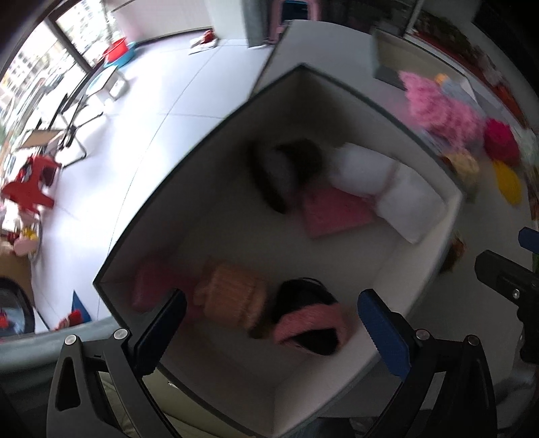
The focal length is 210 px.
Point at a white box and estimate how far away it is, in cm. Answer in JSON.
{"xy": [337, 89], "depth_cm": 16.7}
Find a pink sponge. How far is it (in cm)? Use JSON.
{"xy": [332, 210], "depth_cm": 21.1}
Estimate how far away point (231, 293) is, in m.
0.175
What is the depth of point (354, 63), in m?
0.281
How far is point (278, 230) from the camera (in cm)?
22.7
